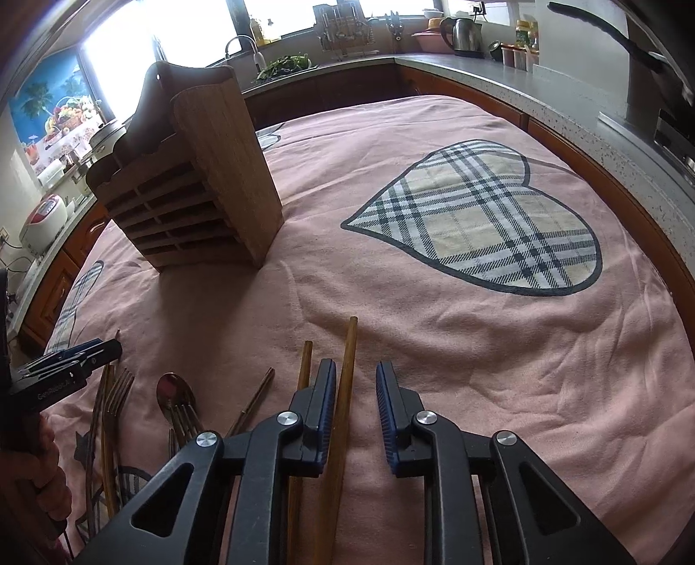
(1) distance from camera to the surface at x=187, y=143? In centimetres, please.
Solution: 10.8
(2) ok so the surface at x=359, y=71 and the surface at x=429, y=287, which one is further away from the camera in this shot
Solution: surface at x=359, y=71
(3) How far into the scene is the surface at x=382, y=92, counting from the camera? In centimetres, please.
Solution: 93.3
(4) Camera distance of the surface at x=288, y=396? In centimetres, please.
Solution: 12.8
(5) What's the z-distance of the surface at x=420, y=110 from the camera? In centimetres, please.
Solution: 34.0
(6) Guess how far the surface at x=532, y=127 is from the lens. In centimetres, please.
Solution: 27.1
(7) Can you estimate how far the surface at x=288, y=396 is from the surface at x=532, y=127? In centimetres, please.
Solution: 45.2
